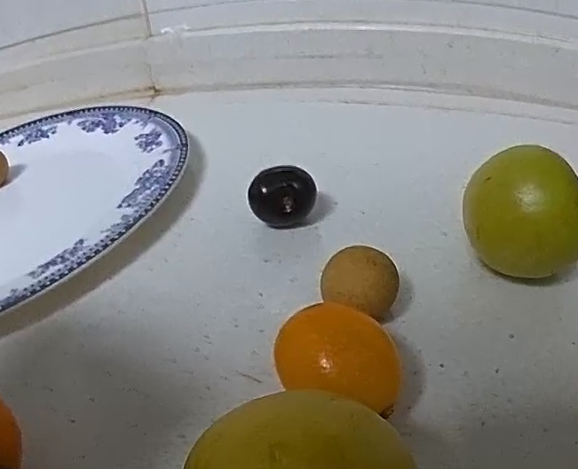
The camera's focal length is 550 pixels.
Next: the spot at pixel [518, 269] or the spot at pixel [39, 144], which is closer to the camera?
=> spot at pixel [518, 269]
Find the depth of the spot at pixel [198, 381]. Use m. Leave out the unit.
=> 0.173
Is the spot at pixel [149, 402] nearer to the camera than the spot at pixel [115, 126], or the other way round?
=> spot at pixel [149, 402]
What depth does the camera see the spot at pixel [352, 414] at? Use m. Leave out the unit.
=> 0.104
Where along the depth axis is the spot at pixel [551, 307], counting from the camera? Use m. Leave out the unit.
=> 0.185
